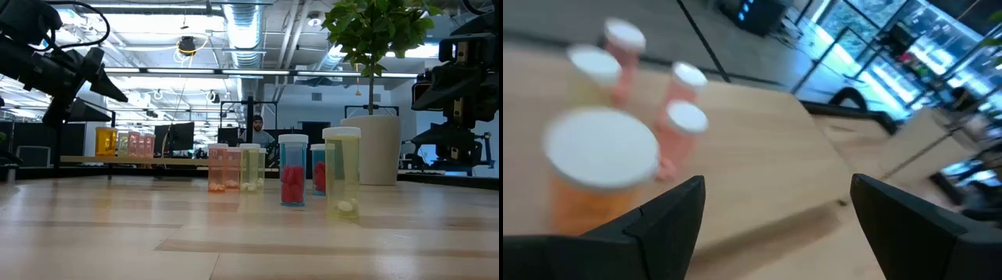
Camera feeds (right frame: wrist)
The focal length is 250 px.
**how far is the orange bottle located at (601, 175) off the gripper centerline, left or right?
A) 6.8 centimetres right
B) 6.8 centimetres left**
B

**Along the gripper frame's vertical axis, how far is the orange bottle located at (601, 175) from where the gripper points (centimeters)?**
1.1 centimetres up.

